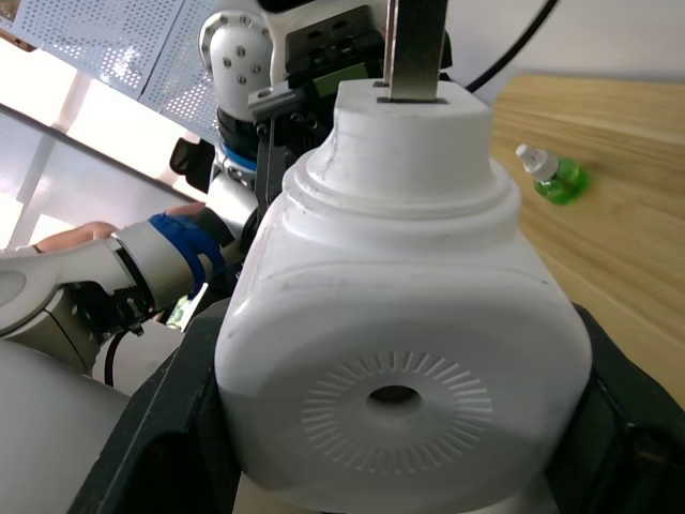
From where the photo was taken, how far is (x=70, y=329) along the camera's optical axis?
0.801 ft

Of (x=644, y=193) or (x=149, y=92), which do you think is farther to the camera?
(x=149, y=92)

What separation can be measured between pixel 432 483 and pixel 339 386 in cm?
3.0

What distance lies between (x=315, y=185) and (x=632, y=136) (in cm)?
50.3

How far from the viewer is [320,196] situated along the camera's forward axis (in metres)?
0.063

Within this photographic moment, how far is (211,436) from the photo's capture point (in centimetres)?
6.3

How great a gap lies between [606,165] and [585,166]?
0.025 meters

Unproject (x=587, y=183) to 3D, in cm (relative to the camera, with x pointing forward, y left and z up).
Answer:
(46.4, -27.4, 8.0)

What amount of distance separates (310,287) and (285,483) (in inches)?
1.62

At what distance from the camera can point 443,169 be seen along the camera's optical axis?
5.9 centimetres

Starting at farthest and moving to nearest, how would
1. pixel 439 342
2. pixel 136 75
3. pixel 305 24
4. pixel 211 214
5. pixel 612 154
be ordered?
1. pixel 136 75
2. pixel 612 154
3. pixel 211 214
4. pixel 305 24
5. pixel 439 342

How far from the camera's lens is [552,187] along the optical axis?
0.465 m

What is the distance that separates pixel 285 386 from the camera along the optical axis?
62 millimetres

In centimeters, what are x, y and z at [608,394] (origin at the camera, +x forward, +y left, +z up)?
(6.1, -3.9, -2.0)

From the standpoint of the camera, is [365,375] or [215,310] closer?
[365,375]

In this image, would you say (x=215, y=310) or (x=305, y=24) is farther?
(x=305, y=24)

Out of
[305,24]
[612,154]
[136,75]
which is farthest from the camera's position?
[136,75]

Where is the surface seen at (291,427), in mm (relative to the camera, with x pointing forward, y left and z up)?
(67, 8, -28)

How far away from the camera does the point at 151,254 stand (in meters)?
0.273

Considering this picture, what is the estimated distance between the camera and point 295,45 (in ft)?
0.548

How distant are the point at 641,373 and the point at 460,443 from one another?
31mm

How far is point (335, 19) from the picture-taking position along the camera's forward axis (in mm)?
157

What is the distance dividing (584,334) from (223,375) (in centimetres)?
5.4
